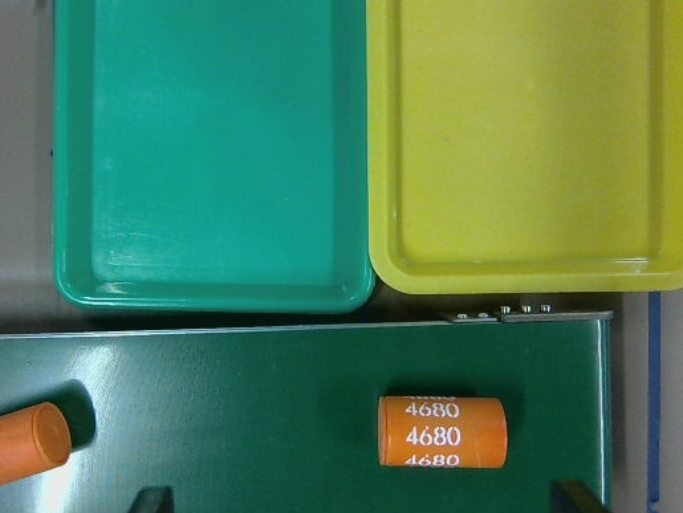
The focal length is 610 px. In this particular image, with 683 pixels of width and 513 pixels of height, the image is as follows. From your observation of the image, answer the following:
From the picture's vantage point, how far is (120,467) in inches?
17.21

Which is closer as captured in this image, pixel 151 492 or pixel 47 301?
pixel 151 492

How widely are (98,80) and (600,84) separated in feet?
1.338

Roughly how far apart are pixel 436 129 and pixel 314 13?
0.447 feet

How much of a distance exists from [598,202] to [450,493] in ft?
0.860

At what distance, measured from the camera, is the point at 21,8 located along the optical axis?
0.501m

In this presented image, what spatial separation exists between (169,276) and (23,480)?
18.6 cm

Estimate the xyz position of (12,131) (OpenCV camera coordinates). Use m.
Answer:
(-0.273, -0.104, 0.501)

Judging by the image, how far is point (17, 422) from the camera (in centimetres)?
41.4

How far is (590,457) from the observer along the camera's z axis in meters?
0.444

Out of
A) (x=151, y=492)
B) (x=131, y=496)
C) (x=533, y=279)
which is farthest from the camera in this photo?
(x=533, y=279)

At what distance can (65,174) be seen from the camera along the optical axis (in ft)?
1.571

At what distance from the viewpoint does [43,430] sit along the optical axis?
0.416 m

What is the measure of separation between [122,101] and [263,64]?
0.390 ft

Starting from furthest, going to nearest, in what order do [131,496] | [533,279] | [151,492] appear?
[533,279]
[131,496]
[151,492]

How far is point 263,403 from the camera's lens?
0.437 metres

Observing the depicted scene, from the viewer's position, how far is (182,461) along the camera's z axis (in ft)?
1.433

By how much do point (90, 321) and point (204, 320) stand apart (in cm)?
9.8

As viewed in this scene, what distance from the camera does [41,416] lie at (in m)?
0.419

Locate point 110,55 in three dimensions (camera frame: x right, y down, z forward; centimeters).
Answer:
(-18.8, -16.5, 49.7)

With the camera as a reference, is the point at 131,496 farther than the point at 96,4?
No

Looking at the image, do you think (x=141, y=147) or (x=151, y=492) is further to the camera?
(x=141, y=147)

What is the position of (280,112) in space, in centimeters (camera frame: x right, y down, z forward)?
(-5.0, -11.8, 50.2)
